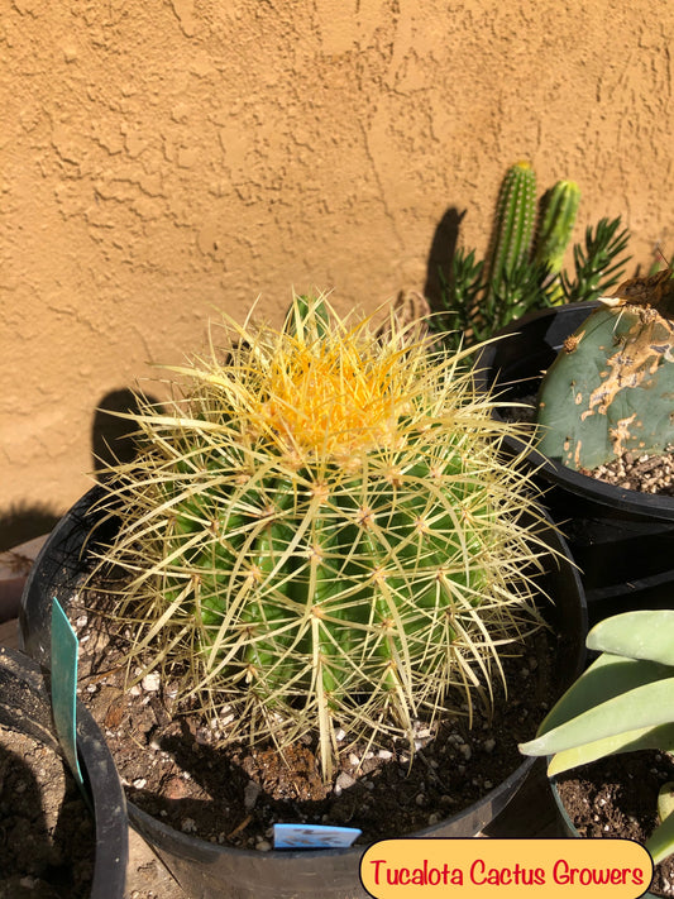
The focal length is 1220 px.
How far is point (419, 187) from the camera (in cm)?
83.1
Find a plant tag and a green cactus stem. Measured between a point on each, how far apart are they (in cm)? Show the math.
Plant tag: pixel (65, 685), depth ≈ 45.6 cm
Green cactus stem: pixel (514, 224), depth ≈ 87.5 cm
Offset in the image plane ≈ 34.0 cm
Depth offset = 87.5 - 45.6 = 41.9 cm
Total distance = √(offset in the image plane² + depth offset²) = √(34.0² + 41.9²) = 54.0 cm
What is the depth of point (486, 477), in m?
0.537
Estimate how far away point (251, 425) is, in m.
0.500
